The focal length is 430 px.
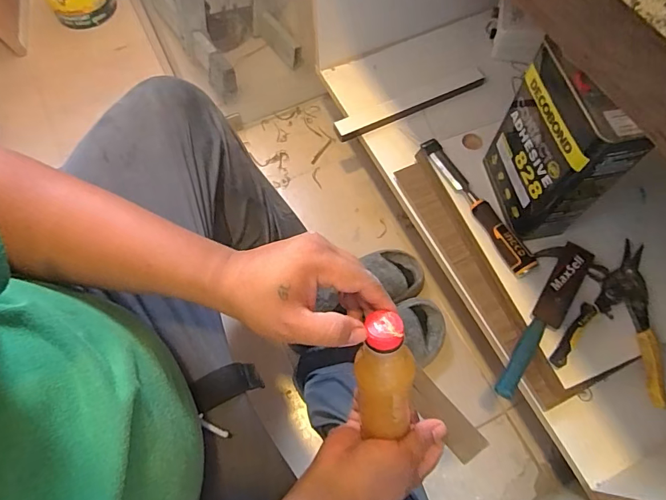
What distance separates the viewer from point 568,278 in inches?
24.68

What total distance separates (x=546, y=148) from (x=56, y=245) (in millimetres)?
547

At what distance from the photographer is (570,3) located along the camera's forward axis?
306mm

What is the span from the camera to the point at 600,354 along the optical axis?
60.7cm

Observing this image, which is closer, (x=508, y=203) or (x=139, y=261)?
(x=139, y=261)

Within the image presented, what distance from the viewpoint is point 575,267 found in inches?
24.82

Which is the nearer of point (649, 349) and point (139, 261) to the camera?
point (139, 261)

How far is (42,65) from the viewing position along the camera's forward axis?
46.65 inches

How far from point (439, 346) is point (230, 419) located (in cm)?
46.3

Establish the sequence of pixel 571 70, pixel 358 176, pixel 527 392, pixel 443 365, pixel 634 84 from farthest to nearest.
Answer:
pixel 358 176 > pixel 443 365 > pixel 527 392 > pixel 571 70 > pixel 634 84

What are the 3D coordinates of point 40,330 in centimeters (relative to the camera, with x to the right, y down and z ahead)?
(-18.9, 5.2, 27.5)

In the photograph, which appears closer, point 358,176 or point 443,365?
point 443,365

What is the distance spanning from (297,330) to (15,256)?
0.221 metres

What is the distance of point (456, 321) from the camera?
80.4 cm

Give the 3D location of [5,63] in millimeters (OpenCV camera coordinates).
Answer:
(-915, -522, 1190)

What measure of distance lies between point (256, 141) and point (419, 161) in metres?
0.415

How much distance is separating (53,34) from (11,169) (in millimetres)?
1198

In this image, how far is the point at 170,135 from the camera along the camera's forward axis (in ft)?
1.715

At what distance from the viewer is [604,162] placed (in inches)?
19.16

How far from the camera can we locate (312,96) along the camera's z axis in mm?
1039

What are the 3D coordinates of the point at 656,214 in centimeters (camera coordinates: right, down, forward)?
(52.5, -5.7, 69.2)

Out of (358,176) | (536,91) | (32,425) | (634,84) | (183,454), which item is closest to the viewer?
(32,425)

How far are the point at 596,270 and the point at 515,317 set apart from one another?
0.461 ft
